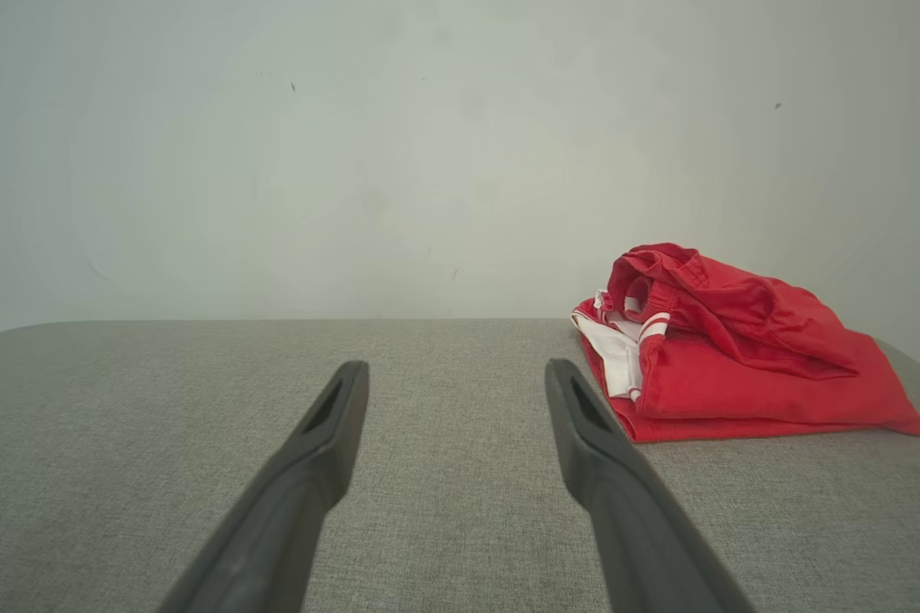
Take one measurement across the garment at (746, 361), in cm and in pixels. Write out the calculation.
True span: about 9.6 cm
Edge pixels: (745, 271), (748, 437)
Span in pixels = sqrt((748 - 745)^2 + (437 - 271)^2) = 166 px
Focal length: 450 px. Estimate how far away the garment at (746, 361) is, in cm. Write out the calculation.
Distance = focal length * true span / span in pixels = 450 * 9.6 / 166 = 26.0 cm
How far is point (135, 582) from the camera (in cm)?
16.5
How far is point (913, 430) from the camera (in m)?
0.254
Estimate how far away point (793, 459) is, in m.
0.235
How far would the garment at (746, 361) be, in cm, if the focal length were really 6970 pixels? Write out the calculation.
Distance = focal length * true span / span in pixels = 6970 * 9.6 / 166 = 403.1 cm
